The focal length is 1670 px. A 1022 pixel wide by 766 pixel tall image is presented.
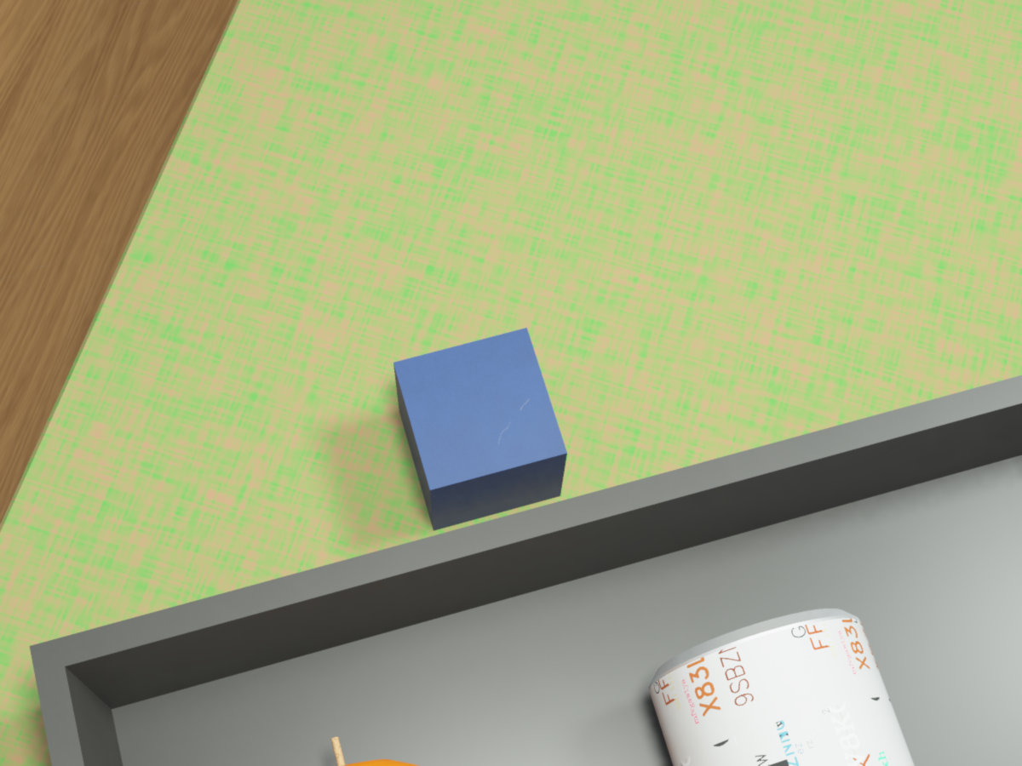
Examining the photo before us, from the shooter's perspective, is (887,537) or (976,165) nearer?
(887,537)

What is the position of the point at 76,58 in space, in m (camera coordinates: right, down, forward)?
(-0.360, -0.269, 1.385)

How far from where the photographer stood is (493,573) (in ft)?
1.854

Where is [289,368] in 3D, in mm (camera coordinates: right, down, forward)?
(-84, -5, 638)

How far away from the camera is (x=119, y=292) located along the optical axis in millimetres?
649

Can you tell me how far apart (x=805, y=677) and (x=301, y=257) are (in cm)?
26.1

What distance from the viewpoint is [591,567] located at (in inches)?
23.49

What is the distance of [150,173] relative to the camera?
1.347 m

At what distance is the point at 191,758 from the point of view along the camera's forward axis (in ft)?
1.906

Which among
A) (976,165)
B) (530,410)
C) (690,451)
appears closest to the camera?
(530,410)

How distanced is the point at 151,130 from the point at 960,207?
84.9 centimetres

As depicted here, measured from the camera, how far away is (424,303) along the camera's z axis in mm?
650

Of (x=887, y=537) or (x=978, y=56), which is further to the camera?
(x=978, y=56)

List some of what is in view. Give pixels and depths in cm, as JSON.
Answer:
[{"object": "block", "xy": [480, 428], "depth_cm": 57.9}]

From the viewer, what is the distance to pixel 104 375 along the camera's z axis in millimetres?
636

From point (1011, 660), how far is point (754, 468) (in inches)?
5.23

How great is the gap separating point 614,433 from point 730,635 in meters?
0.122

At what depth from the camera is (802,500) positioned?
1.956 feet
